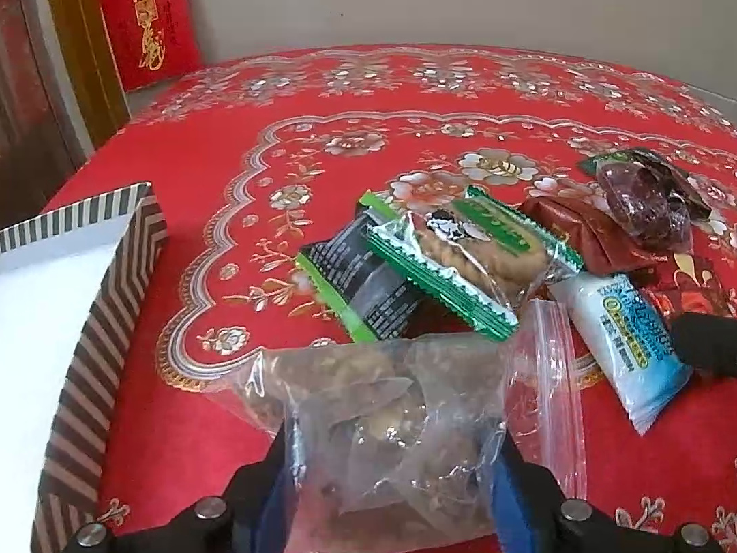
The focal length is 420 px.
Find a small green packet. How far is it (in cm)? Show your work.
Location: (367, 294)
Endpoints: (339, 232), (408, 320)
Size in pixels = √((408 − 339)² + (320 − 232)²) = 112 px
Real size ≈ 4.5 cm
Depth = focal length × real size / size in pixels = 420 × 4.5 / 112 = 16.9 cm
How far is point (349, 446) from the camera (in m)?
0.105
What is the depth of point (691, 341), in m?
0.119
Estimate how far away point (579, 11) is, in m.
0.474
